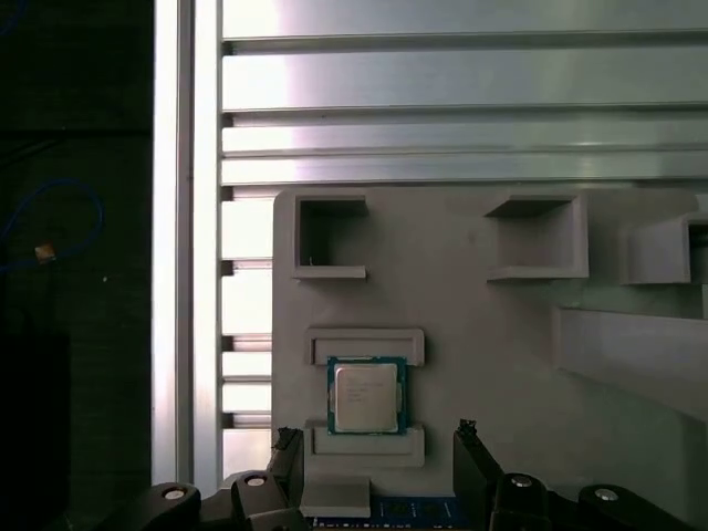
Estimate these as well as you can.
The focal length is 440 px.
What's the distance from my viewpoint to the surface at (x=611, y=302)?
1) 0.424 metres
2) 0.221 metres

2) 0.221 metres

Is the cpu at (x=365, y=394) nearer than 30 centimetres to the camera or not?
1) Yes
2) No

1) Yes

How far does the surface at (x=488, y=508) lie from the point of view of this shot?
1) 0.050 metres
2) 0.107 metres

2) 0.107 metres

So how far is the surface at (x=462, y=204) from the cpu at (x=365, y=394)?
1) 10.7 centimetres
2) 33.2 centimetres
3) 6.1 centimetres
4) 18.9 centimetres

1) 10.7 centimetres

